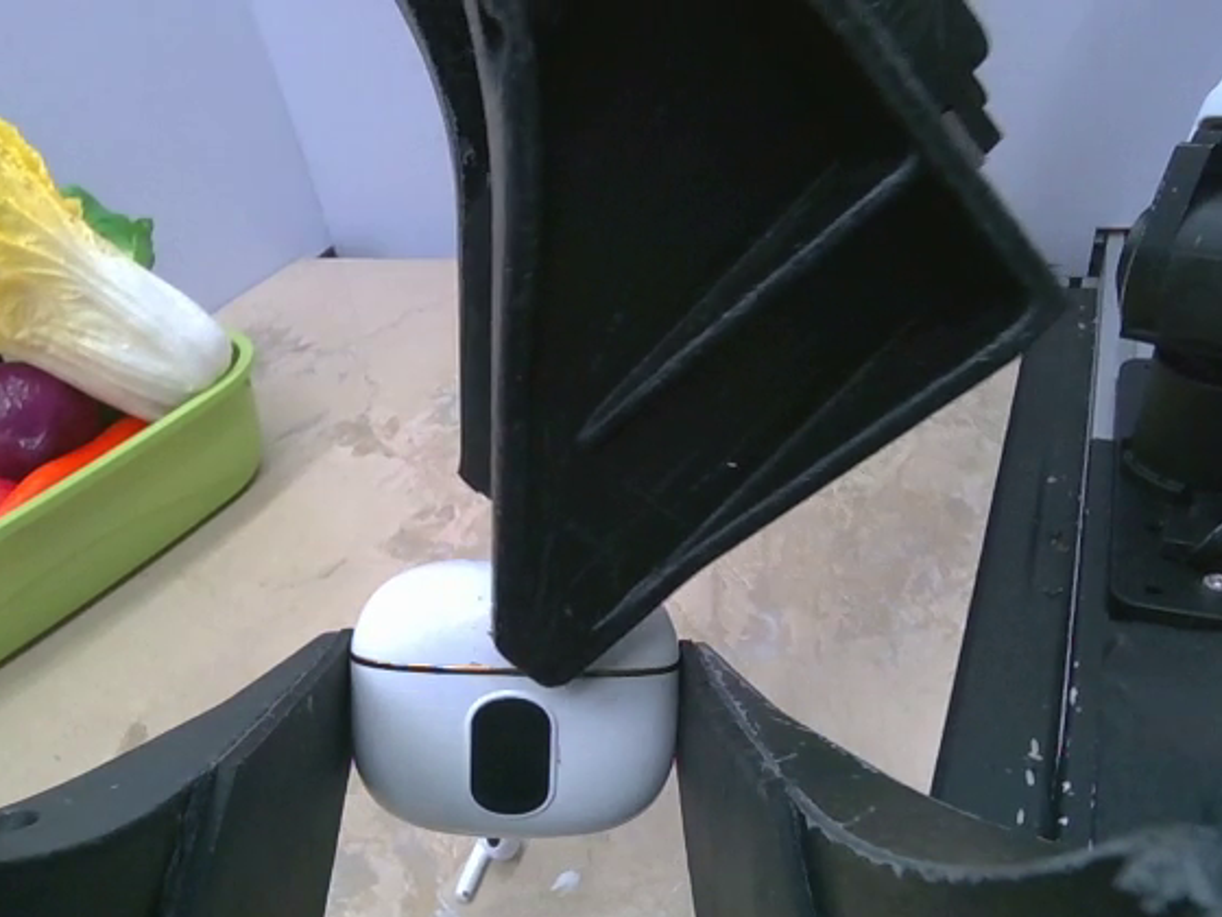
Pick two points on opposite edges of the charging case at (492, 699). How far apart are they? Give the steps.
Real size ≈ 5.0 cm
Edges: (354, 699), (677, 699)
Size in pixels = 677 - 354 = 323 px
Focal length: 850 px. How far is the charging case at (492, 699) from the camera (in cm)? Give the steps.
Depth = focal length · real size / size in pixels = 850 · 5.0 / 323 = 13.2 cm
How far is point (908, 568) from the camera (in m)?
0.389
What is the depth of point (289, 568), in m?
0.475
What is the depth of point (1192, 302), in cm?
31.3
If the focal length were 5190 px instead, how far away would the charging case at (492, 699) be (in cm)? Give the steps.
Depth = focal length · real size / size in pixels = 5190 · 5.0 / 323 = 80.3 cm
